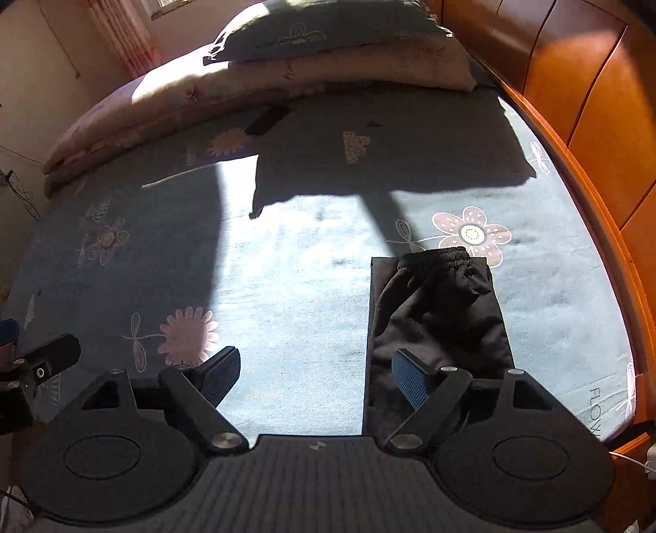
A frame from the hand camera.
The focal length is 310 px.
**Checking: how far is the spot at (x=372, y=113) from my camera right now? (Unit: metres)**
The depth is 0.785 m.

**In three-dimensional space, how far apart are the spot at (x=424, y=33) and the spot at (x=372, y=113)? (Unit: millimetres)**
~311 mm

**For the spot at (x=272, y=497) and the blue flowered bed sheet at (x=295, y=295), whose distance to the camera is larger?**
The farther one is the blue flowered bed sheet at (x=295, y=295).

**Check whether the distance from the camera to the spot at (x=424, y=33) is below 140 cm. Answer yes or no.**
Yes.

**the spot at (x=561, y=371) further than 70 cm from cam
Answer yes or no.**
No.

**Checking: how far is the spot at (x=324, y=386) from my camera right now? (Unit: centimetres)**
47.4 cm, roughly.

